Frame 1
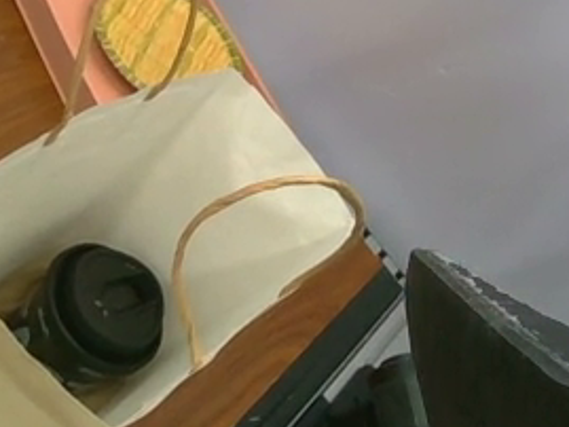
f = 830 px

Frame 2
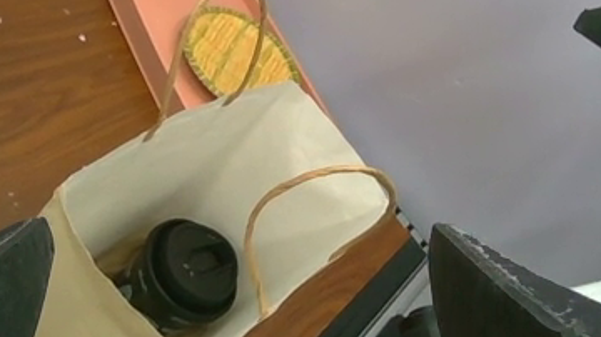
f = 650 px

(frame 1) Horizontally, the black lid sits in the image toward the left.
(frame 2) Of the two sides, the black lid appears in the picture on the left.
